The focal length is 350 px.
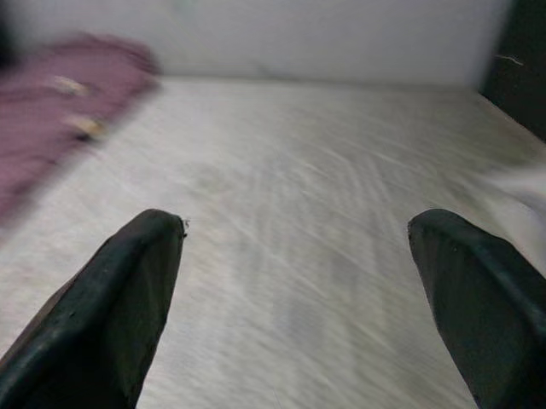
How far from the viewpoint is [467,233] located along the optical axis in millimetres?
79

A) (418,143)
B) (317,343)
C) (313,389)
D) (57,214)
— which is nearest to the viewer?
(313,389)

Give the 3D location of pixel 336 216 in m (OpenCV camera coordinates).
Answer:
(0.124, 0.030, 0.673)

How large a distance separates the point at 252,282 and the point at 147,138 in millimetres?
578

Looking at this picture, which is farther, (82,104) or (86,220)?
(82,104)

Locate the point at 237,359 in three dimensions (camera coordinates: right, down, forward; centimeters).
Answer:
(-4.4, 19.8, 43.7)

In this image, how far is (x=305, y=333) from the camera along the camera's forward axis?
1.537 ft

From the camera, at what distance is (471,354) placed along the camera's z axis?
0.249ft

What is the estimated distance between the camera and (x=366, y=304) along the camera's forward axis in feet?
1.67

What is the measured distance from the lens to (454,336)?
0.272 feet

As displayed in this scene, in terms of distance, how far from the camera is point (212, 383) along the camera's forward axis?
0.41 metres

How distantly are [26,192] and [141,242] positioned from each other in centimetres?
79.0

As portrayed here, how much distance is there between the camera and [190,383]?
0.41 meters

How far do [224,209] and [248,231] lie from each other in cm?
8.4

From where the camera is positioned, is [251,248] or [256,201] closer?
[251,248]

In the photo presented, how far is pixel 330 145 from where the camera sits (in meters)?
0.91

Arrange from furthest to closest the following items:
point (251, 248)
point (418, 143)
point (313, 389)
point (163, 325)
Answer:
1. point (418, 143)
2. point (251, 248)
3. point (313, 389)
4. point (163, 325)

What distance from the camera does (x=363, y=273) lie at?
1.825ft

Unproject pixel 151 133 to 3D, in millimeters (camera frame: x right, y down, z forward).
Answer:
(-332, -188, 953)

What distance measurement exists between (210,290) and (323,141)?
54.8 cm

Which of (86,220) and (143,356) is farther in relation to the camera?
(86,220)

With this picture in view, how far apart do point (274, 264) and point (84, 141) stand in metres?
0.64

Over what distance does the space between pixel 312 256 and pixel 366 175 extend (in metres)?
0.30
